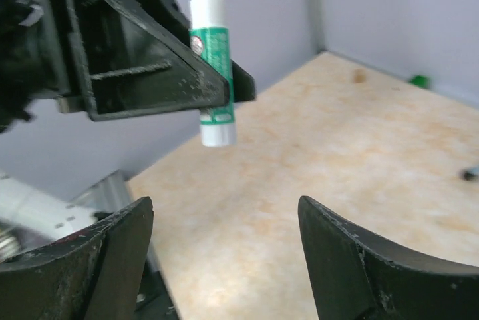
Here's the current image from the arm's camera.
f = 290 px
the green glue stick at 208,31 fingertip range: 84 millimetres
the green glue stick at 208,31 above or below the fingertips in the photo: above
